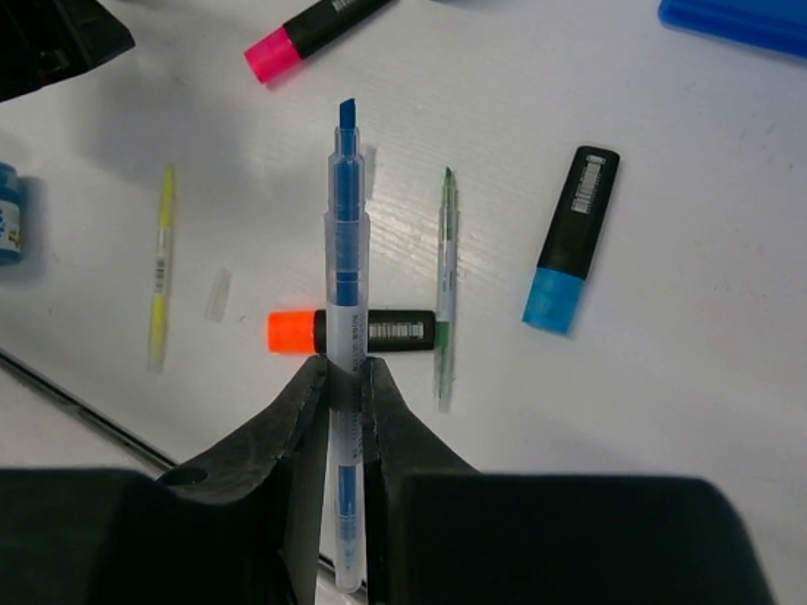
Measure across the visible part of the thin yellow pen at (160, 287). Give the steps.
True size ≈ 14.4 cm
Edges: (155, 369), (169, 165)
Apparent size = √((169 - 155)² + (369 - 165)²) = 204 px
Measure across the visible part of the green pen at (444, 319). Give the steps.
True size ≈ 14.5 cm
Edges: (442, 410), (450, 169)
Apparent size = √((450 - 442)² + (410 - 169)²) = 241 px
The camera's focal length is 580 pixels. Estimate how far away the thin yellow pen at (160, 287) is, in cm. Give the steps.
Depth = focal length · true size / apparent size = 580 · 14.4 / 204 = 40.9 cm
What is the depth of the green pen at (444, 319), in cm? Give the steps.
Depth = focal length · true size / apparent size = 580 · 14.5 / 241 = 34.9 cm
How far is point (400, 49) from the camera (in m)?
0.362
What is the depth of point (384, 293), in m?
0.356
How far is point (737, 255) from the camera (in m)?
0.303
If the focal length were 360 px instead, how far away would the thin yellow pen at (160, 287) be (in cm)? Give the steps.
Depth = focal length · true size / apparent size = 360 · 14.4 / 204 = 25.4 cm
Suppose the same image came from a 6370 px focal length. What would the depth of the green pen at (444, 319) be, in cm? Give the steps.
Depth = focal length · true size / apparent size = 6370 · 14.5 / 241 = 383.3 cm
